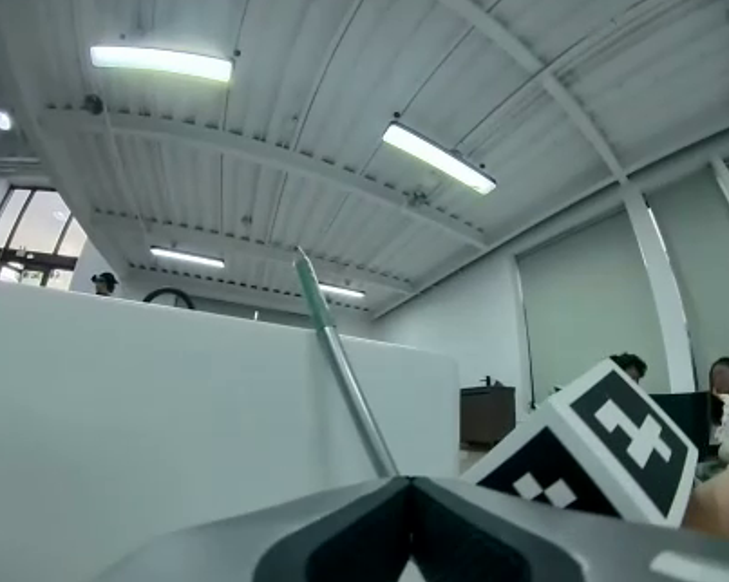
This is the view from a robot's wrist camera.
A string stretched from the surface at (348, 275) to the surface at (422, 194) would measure 227 centimetres.
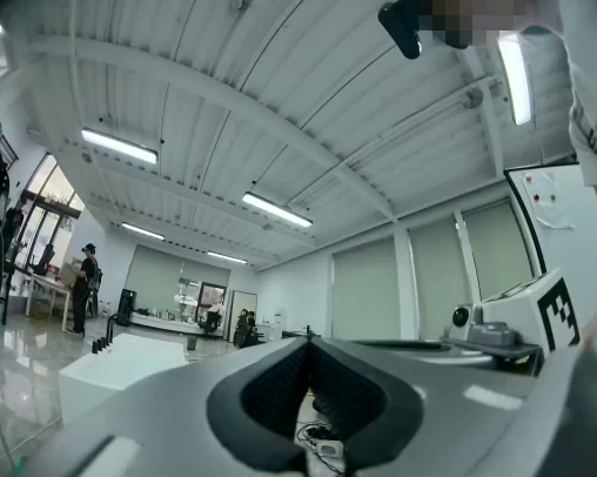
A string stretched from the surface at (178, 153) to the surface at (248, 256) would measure 345 centimetres.
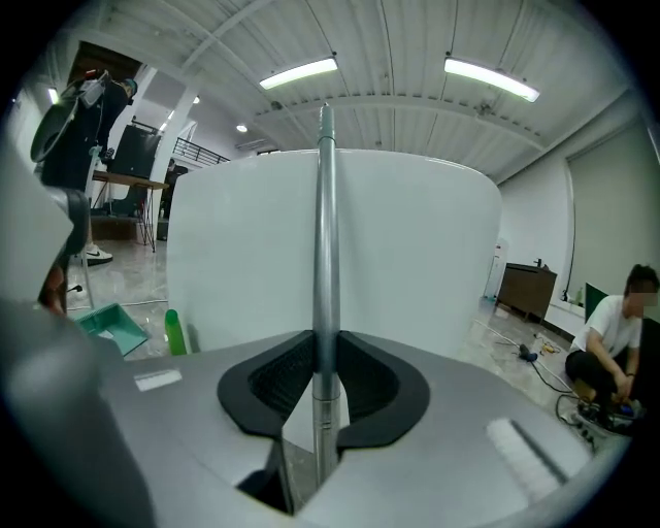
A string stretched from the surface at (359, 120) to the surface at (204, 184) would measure 343 centimetres.
